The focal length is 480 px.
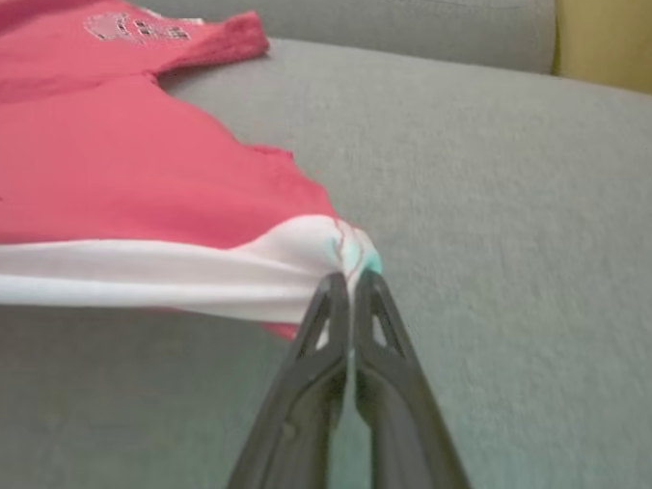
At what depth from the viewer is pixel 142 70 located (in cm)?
26.1

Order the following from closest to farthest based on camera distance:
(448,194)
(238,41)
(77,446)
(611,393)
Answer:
(77,446) → (611,393) → (448,194) → (238,41)

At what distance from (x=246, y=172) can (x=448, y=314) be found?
0.100 metres

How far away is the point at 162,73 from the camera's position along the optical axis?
0.278 metres

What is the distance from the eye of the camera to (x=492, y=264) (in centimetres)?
20.7

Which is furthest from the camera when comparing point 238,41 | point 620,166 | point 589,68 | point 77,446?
point 589,68

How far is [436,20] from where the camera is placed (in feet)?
1.483

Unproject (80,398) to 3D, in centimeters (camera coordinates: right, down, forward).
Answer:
(-8.3, 5.2, 16.3)

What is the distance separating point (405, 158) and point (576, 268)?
98mm

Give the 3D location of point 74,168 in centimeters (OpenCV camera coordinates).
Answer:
(-9.9, -3.0, 19.1)

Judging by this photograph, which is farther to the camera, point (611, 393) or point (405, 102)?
point (405, 102)

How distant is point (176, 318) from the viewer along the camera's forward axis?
0.182 metres

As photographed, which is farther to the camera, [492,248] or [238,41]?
[238,41]

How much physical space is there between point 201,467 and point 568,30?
52.8cm

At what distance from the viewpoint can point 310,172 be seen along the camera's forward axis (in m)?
0.234

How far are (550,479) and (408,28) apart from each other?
0.415 m

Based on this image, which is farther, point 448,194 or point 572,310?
point 448,194

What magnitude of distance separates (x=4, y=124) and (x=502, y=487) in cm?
25.0

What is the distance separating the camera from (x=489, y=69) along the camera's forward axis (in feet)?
1.114

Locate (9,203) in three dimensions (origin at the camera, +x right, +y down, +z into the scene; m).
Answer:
(-0.112, -0.015, 0.171)

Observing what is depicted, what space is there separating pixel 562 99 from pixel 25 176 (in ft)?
0.996

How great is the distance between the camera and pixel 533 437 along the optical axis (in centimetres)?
16.5

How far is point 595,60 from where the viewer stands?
44.1 centimetres
